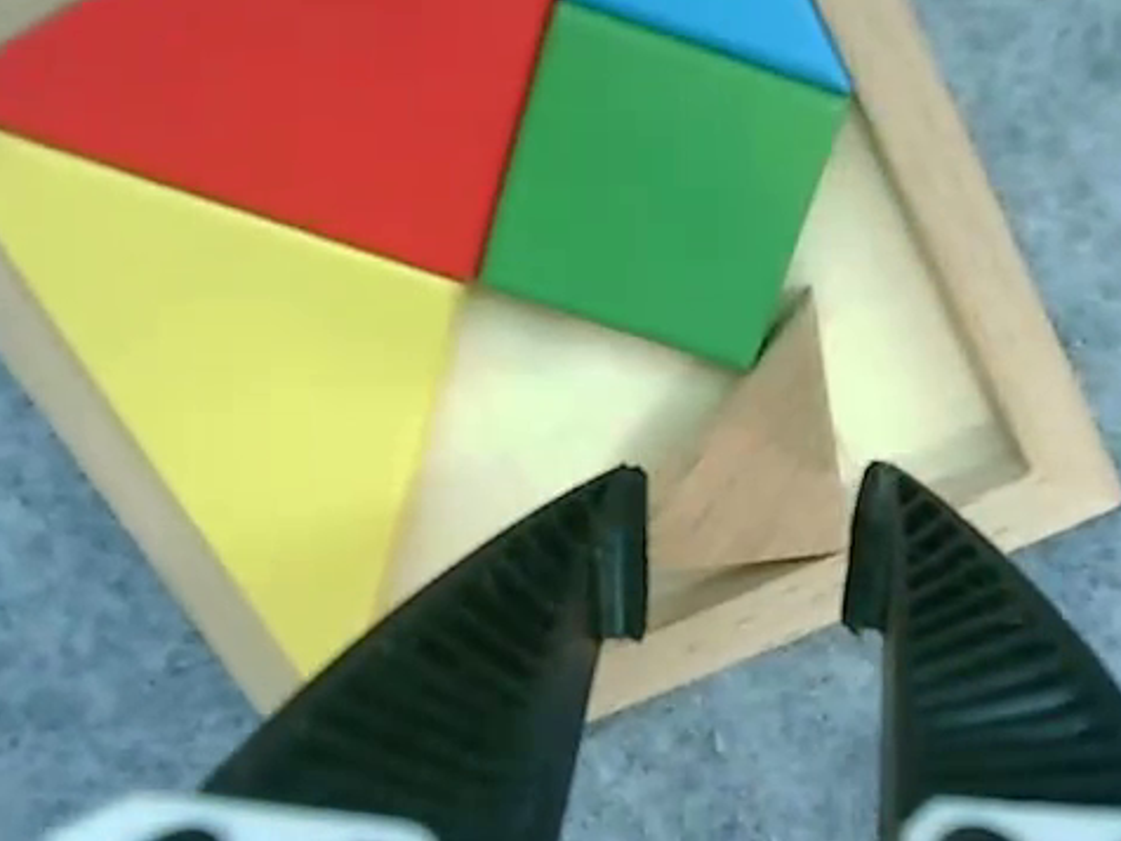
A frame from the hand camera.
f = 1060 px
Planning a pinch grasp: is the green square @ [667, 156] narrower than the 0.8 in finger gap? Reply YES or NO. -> NO
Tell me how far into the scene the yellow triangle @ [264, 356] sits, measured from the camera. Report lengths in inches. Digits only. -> 5.3
